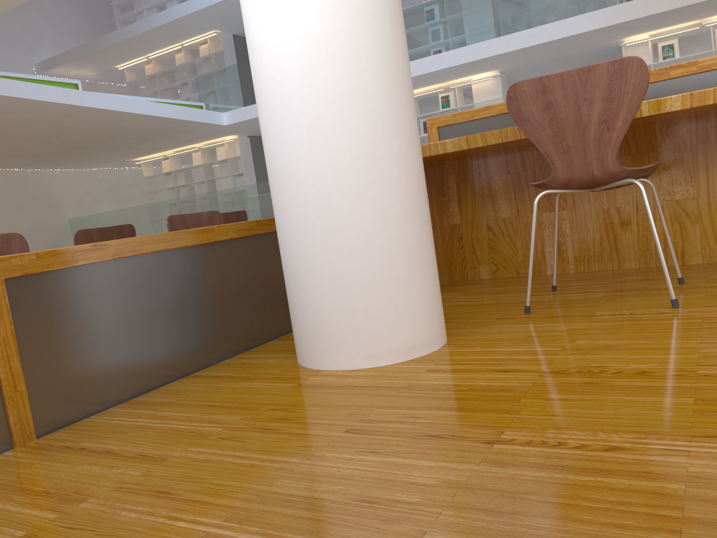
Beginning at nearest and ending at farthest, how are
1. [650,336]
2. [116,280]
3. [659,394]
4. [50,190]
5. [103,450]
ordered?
[659,394] → [103,450] → [650,336] → [116,280] → [50,190]

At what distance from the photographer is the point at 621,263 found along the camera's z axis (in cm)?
250

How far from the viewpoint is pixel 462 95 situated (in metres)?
10.1

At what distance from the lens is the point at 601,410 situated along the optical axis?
1.06 m

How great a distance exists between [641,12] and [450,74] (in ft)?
8.90

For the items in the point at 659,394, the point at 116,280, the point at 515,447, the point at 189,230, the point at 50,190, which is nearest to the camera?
the point at 515,447

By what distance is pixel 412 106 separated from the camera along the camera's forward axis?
1632 millimetres

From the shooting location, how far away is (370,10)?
1511mm

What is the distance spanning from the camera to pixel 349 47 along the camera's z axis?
4.89 feet

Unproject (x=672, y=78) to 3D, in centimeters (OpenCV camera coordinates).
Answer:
(119, -72, 234)

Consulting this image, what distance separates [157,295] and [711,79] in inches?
82.3

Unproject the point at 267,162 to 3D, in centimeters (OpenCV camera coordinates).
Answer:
(-24, -28, 166)

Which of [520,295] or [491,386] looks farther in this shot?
[520,295]

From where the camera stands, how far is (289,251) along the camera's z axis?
63.9 inches

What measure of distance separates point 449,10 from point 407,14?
2.08 ft

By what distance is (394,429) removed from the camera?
1.12 metres

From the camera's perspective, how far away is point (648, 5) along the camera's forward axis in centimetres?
737

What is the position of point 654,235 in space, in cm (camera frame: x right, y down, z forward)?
(82, -9, 172)

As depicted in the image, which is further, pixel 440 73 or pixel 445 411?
pixel 440 73

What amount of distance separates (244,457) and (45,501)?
327 mm

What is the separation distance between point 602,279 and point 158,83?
12.7 meters

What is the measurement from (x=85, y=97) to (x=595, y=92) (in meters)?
8.51

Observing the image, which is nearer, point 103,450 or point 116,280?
point 103,450
